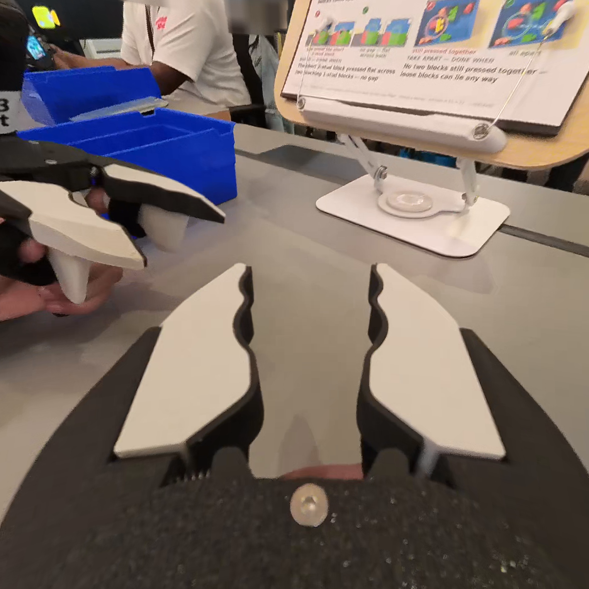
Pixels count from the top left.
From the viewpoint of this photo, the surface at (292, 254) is 0.35 metres away.
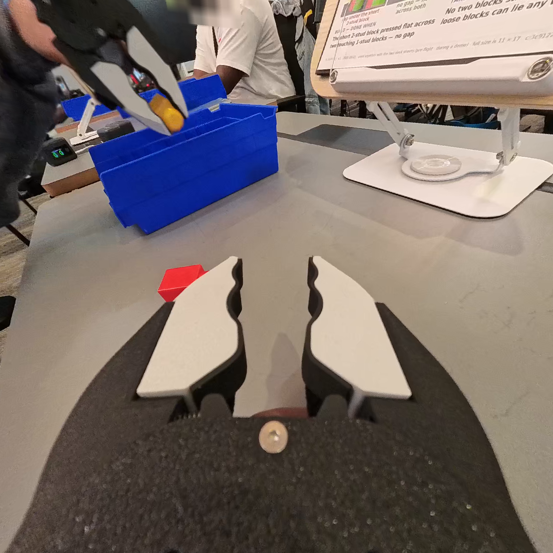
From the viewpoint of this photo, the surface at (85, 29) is 0.24 metres away.
